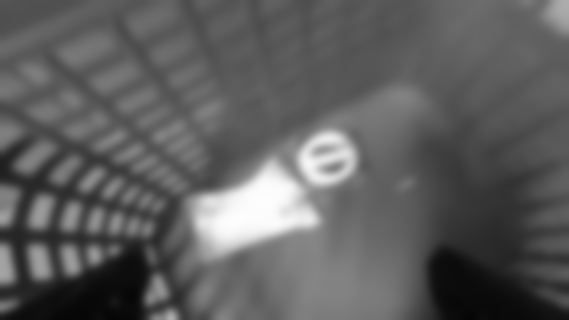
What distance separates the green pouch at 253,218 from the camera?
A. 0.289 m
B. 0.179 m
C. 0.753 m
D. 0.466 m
A.
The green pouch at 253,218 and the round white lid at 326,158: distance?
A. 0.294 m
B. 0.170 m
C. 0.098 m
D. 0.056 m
C.
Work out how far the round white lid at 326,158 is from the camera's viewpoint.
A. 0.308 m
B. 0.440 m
A.
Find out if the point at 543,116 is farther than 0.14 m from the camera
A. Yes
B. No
A.
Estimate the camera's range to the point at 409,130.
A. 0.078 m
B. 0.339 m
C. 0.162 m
B.
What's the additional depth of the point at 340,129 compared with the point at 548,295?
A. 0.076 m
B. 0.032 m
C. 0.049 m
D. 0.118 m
D.
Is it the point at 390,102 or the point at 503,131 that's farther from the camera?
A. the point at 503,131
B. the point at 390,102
B.
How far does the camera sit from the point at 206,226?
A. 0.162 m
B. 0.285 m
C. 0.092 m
B.
